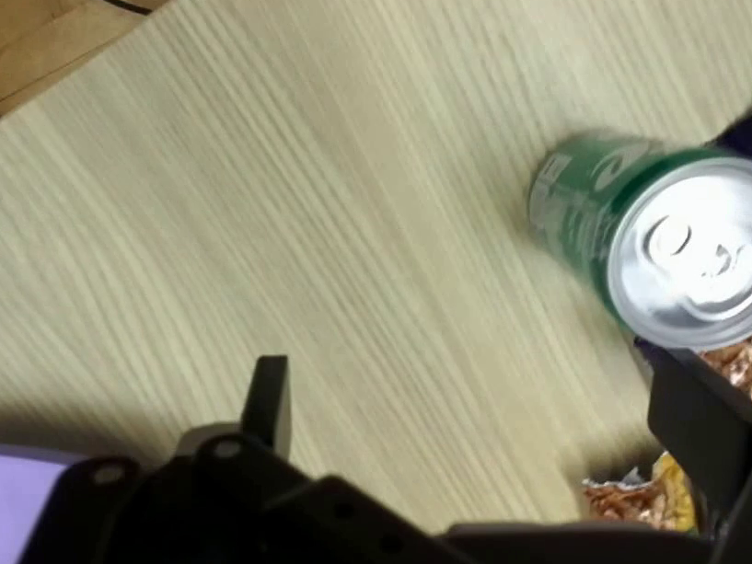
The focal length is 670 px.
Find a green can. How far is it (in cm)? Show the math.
Position in the image: (672, 221)
Edges: (650, 341), (681, 147)
Size in the image = sqrt((681 - 650)**2 + (341 - 147)**2) = 196 px
Actual size ~ 5.5 cm
Depth = focal length * actual size / size in the image = 670 * 5.5 / 196 = 18.8 cm
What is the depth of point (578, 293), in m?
0.298
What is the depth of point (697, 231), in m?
0.186
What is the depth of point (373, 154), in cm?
28.1
